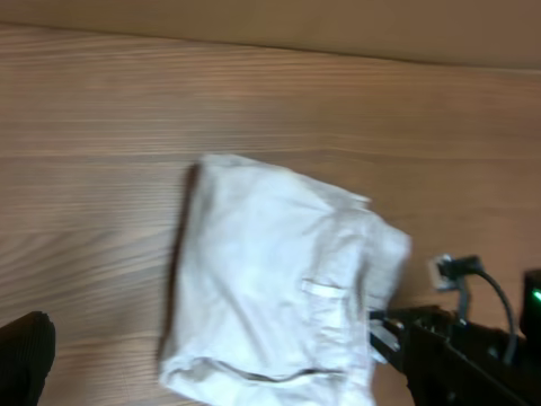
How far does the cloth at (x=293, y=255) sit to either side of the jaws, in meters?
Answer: 0.077 m right.
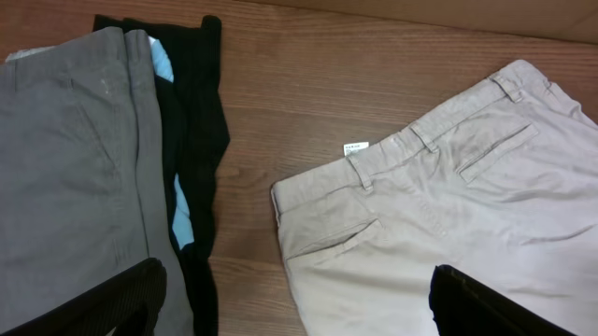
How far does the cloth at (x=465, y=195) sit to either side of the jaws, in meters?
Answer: 0.238 m right.
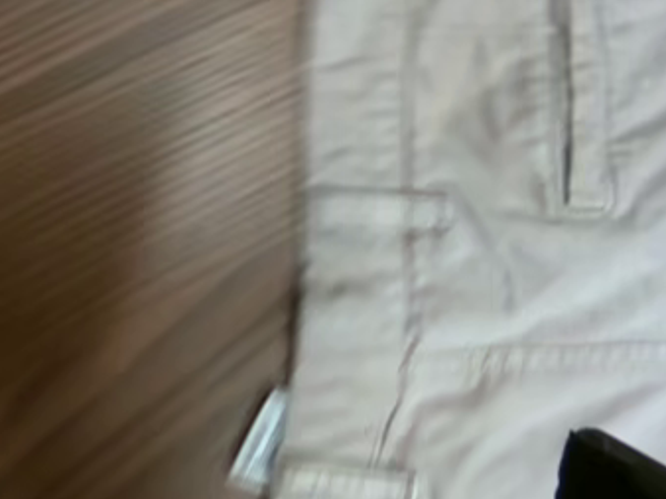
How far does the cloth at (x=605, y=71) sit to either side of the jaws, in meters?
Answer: 0.137 m right.
